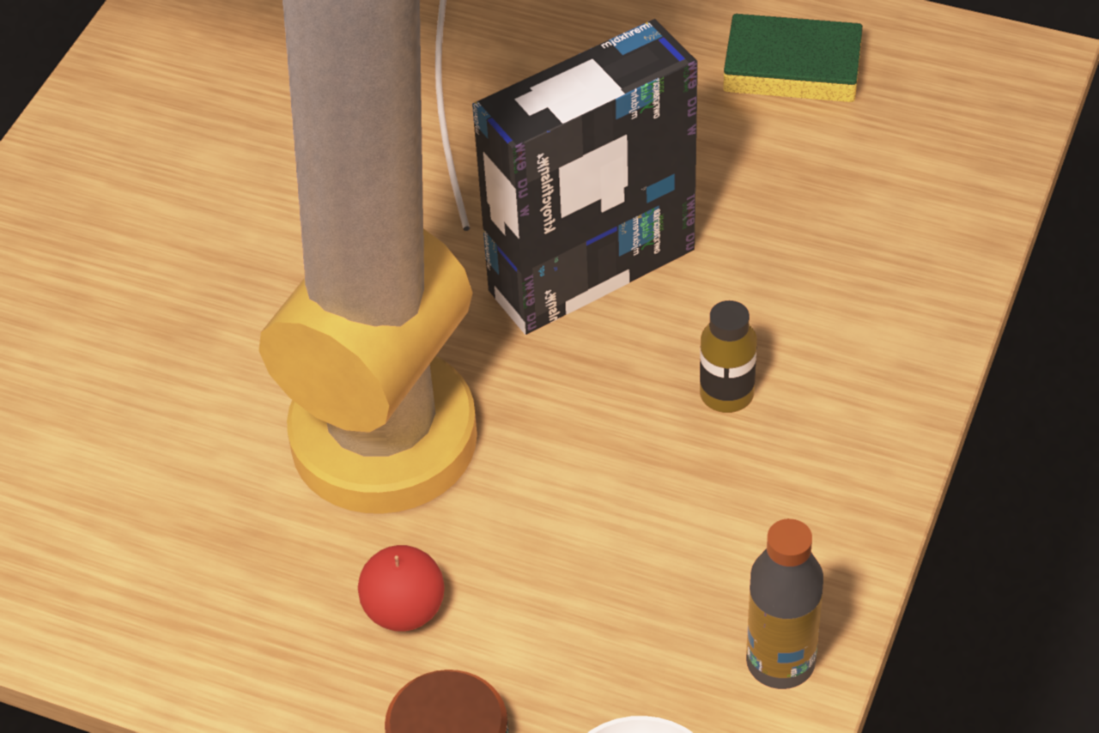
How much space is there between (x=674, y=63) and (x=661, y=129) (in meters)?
0.057

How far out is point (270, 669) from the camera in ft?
5.528

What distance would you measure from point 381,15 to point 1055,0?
1.844 metres

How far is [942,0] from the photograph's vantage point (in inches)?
121.03

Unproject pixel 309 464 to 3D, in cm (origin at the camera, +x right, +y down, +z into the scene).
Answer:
(-18.0, 7.4, 176.0)

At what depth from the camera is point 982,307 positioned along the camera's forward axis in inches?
73.91

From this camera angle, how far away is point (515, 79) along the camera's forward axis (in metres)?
2.065

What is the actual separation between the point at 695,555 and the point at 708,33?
1.865 ft

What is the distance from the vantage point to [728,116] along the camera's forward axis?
2.026 m

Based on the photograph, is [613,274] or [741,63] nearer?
[613,274]

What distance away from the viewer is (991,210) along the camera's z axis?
76.54 inches

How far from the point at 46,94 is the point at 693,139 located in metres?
0.614

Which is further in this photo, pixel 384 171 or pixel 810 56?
pixel 810 56

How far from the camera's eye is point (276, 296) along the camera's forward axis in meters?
1.913

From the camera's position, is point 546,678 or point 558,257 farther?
point 558,257

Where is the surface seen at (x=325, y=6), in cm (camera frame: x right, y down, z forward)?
(-13.4, -21.5, 139.8)

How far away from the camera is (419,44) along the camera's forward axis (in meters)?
1.476

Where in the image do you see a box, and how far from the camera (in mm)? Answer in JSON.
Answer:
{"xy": [588, 174], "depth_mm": 1783}
